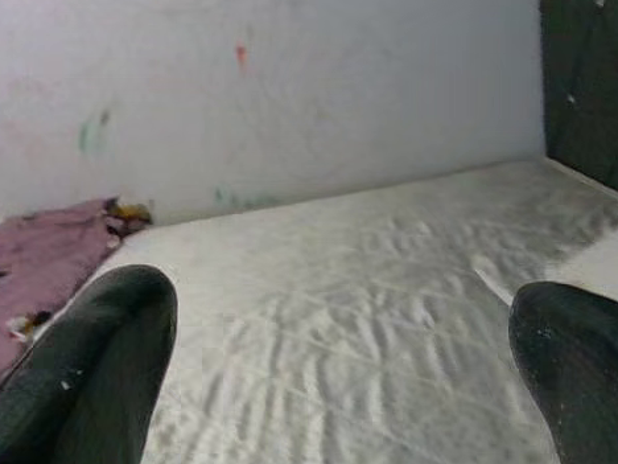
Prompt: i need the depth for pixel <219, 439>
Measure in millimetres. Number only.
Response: 590

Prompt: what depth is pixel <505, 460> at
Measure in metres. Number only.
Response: 0.488

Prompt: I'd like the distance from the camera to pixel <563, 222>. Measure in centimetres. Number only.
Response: 95.8

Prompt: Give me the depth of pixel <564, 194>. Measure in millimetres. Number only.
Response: 1084

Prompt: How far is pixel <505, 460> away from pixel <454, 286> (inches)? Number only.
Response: 14.4

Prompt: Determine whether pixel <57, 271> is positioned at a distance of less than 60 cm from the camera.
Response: no

